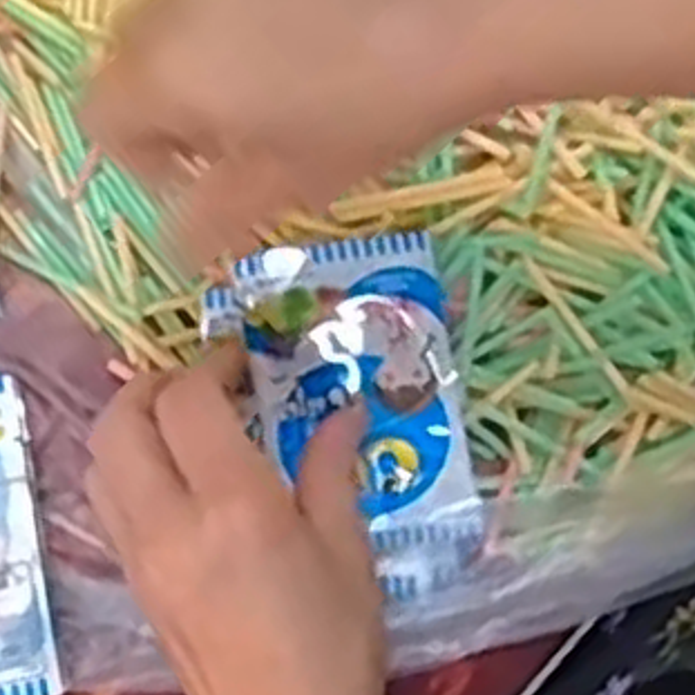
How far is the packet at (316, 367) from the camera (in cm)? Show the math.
Edge pixels: (337, 240), (401, 601)
Real span ≈ 12.2 cm
Span in pixels = sqrt((401 - 337)^2 + (601 - 240)^2) = 367 px
Focal length ≈ 1390 px
Distance = focal length * real span / span in pixels = 1390 * 12.2 / 367 = 46.2 cm
